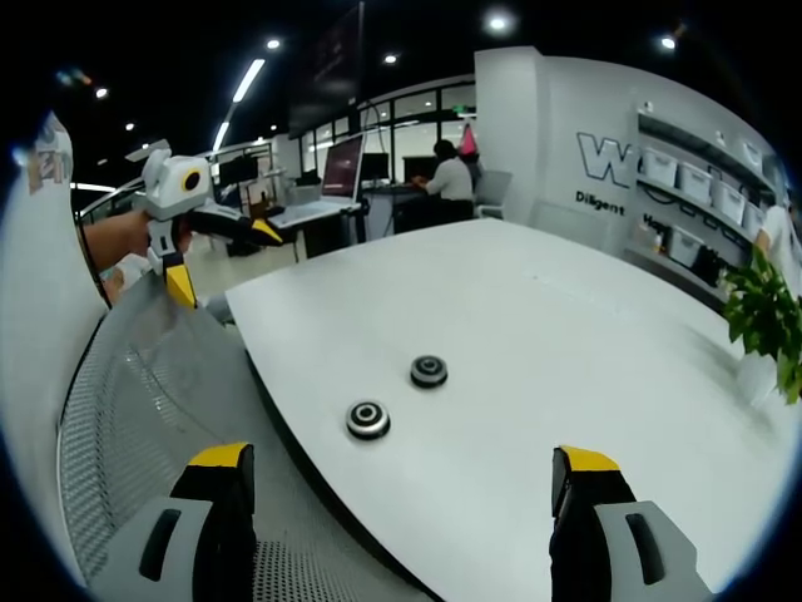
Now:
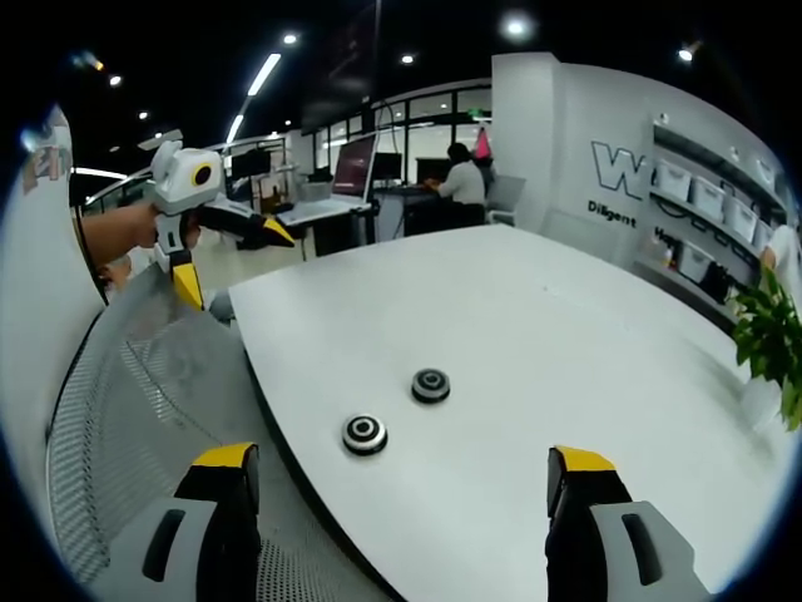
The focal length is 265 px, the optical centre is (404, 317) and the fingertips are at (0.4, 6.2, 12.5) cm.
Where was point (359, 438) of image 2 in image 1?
[362, 423]
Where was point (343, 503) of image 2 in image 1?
[351, 488]
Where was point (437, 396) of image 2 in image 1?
[436, 381]
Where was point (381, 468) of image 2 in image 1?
[385, 453]
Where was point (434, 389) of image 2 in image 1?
[432, 374]
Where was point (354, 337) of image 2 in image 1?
[351, 331]
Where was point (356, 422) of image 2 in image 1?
[359, 408]
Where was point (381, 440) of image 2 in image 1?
[384, 425]
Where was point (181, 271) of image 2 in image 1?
[173, 272]
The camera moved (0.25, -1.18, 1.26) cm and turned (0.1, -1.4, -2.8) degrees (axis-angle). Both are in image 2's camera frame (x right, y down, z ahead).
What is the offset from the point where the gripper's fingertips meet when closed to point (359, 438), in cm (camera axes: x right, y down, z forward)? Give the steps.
Match in image 1: (362, 423)
Lens distortion: too large to triangulate
Depth ≈ 22.3 cm
Right of the camera ≈ -4.2 cm
Down from the camera ≈ 11.1 cm
Offset = (right, down, depth) - fingertips = (-4.2, 11.1, 22.3) - (0.4, 6.2, 12.5) = (-4.6, 4.9, 9.8) cm
Between the fingers? no
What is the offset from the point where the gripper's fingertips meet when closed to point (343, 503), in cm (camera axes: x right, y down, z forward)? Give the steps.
Match in image 1: (351, 488)
Lens distortion: too large to triangulate
Depth ≈ 18.2 cm
Right of the camera ≈ -5.2 cm
Down from the camera ≈ 15.9 cm
Offset = (right, down, depth) - fingertips = (-5.2, 15.9, 18.2) - (0.4, 6.2, 12.5) = (-5.6, 9.7, 5.7) cm
Between the fingers? no
